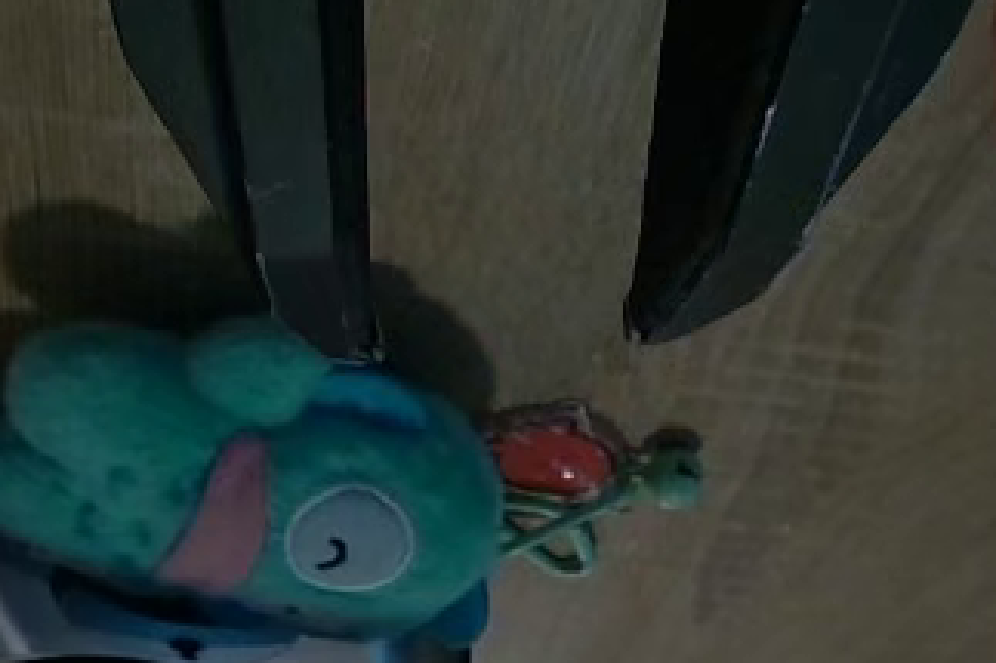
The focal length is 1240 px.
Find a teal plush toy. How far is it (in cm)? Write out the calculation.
Pixel: (238, 507)
Edge pixels: (6, 411), (499, 523)
Size in the image = sqrt((499 - 6)**2 + (523 - 411)**2) = 506 px
Real size ~ 9.4 cm
Depth = focal length * real size / size in the image = 1240 * 9.4 / 506 = 23.0 cm
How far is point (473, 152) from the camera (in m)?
0.20
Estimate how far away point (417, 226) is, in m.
0.21
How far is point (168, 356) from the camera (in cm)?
21.6
